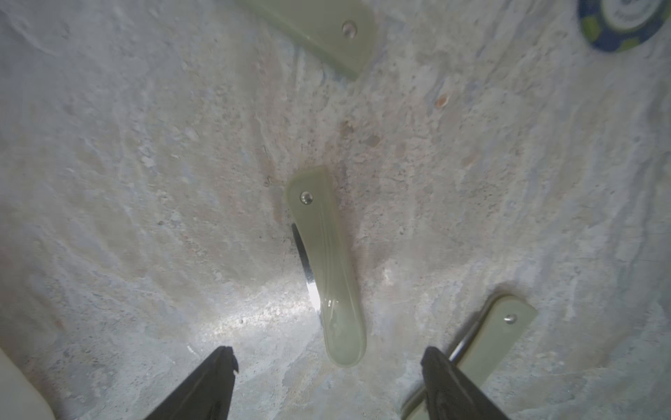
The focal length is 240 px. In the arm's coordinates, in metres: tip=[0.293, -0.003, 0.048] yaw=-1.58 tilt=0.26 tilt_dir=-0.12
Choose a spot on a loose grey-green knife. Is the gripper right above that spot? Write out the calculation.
Loose grey-green knife: pixel (326, 269)
Going straight down, the gripper lands at: (326, 314)
Gap right in the image ≈ 0.000 m
Gap up in the image ≈ 0.023 m
Image right, in the arm's axes = (cos(yaw), sin(yaw)) = (cos(-1.58), sin(-1.58)) = (-0.009, -1.000)
Image up, in the arm's axes = (-sin(yaw), cos(yaw)) = (1.000, -0.009)
Move = gap right × image right + gap up × image up = 0.000 × (-0.009, -1.000) + 0.023 × (1.000, -0.009) = (0.023, 0.000) m
New position = tip + move = (0.293, -0.003) + (0.023, 0.000) = (0.316, -0.003) m
Distance to move = √(0.023² + 0.000²) = 0.023 m
Lined up (within 0.02 m)? 0.023 ≥ 0.02, so no
